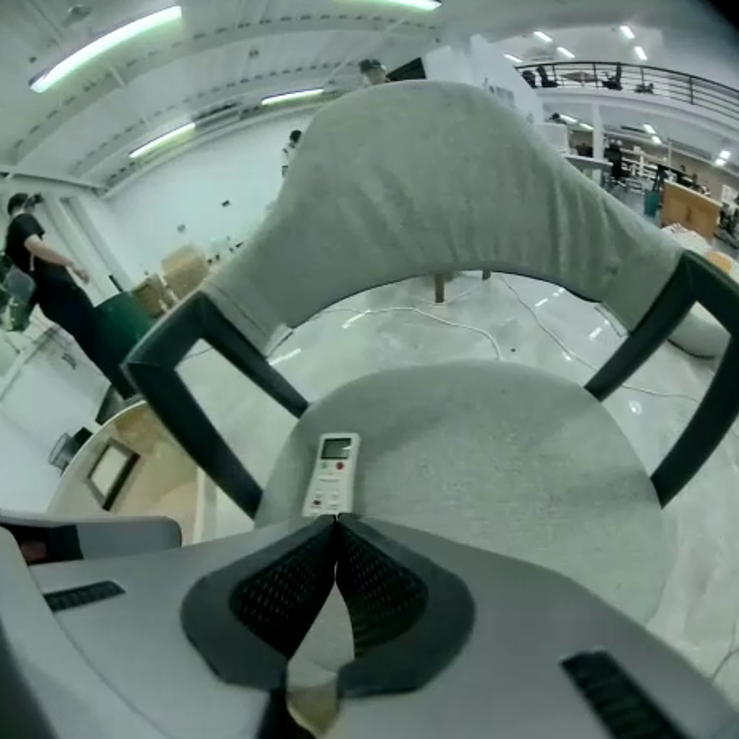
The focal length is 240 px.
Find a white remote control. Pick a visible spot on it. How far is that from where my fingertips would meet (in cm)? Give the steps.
Where the fingertips would meet: pixel (325, 510), depth ≈ 10.7 cm
White remote control: pixel (332, 475), depth ≈ 22.6 cm
Ahead = object depth − fingertip depth = 22.6 − 10.7 = 11.9 cm
Right of the fingertips ≈ -0.1 cm
Down from the fingertips ≈ 2.2 cm
Straight-line distance = √(ahead² + right² + down²) = √(11.9² + (-0.1)² + 2.2²) = 12.1 cm
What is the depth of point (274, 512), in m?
0.239
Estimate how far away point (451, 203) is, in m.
0.243
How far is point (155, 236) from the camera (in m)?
3.694
